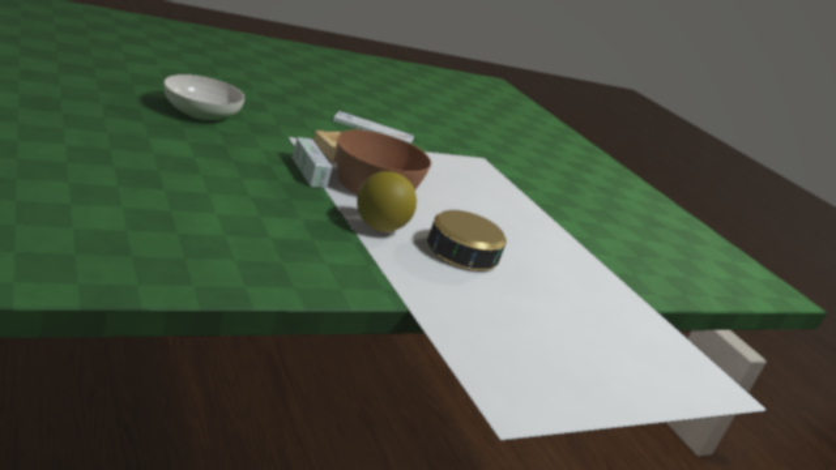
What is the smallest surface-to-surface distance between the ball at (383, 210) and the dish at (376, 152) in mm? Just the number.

26

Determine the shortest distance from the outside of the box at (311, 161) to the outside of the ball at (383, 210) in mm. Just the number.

66

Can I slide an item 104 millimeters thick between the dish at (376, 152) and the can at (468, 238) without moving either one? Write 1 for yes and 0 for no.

0

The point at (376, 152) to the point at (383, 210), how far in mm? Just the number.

205

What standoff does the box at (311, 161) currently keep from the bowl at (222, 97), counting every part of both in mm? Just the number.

99

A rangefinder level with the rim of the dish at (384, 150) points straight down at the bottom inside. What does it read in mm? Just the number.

45

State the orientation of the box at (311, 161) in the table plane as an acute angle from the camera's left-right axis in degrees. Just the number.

65

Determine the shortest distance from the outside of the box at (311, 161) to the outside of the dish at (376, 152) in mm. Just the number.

14

